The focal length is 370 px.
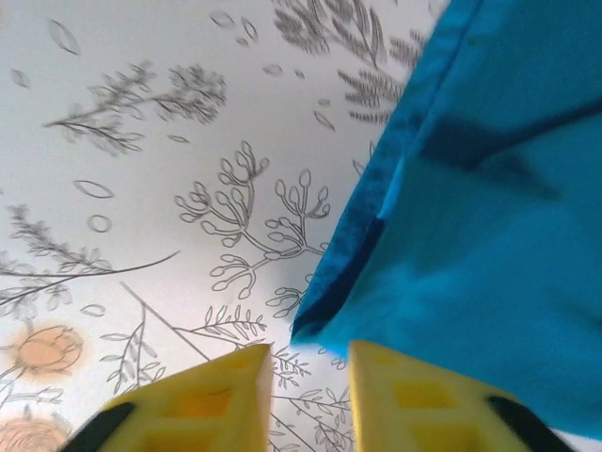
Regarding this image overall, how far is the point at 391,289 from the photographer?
142 millimetres

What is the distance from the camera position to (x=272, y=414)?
0.480ft

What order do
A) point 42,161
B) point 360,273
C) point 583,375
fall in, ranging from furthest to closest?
point 583,375 > point 360,273 > point 42,161

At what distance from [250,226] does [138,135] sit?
47 mm

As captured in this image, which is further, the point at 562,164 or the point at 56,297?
the point at 562,164

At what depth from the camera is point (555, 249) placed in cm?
15.4

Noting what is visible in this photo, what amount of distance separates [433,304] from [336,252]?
0.153 feet

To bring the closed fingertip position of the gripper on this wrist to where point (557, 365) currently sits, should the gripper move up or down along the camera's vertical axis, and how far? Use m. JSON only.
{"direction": "down", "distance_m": 0.030}

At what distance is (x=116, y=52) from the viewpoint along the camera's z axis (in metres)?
0.112

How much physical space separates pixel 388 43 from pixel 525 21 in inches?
2.15

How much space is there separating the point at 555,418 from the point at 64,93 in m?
0.241

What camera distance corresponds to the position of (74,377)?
0.127m

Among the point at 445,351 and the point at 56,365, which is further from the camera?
the point at 445,351

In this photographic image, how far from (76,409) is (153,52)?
12.6 centimetres

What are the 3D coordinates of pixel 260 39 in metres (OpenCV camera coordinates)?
(-0.014, -0.061, 0.119)

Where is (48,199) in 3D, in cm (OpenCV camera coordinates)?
(-8.1, -0.9, 11.5)

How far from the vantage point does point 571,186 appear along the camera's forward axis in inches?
5.86

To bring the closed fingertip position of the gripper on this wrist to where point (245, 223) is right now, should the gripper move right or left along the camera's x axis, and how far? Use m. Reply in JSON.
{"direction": "left", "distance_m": 0.022}

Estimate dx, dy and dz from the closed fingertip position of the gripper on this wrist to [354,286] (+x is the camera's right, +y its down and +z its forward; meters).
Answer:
(0.017, -0.011, 0.046)

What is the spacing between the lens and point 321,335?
143 mm

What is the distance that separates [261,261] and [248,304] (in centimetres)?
1.7

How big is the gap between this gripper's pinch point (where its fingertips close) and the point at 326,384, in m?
0.063

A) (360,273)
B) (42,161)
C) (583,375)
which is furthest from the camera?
(583,375)

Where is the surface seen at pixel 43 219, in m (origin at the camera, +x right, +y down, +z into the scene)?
(-0.083, -0.002, 0.116)

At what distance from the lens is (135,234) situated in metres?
0.123

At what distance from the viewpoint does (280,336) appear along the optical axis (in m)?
0.140
